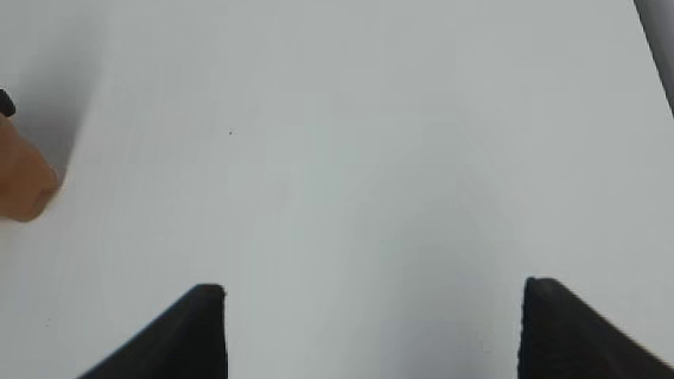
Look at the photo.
Question: Which way is the bottle from the gripper, left or right?
Answer: left

Question: What advance is still needed to bring the fingertips level with the bottle? In cm, please. Leave out the unit.
Answer: 28.5

